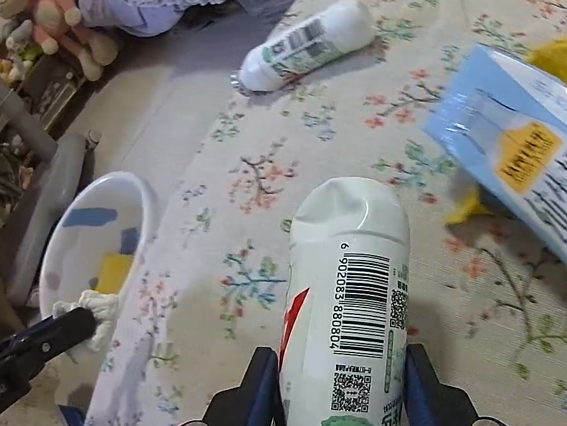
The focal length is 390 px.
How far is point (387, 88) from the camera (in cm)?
23.0
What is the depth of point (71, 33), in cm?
107.9
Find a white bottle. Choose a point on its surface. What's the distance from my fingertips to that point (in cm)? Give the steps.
Where the fingertips would meet: at (344, 366), depth ≈ 12.9 cm
White bottle: at (345, 351), depth ≈ 10.1 cm
Ahead = object depth − fingertip depth = 10.1 − 12.9 = -2.8 cm
Right of the fingertips ≈ 0.0 cm
Down from the fingertips ≈ -1.2 cm
Total distance = √(ahead² + right² + down²) = √((-2.8)² + 0.0² + (-1.2)²) = 3.0 cm
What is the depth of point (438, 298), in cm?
17.0
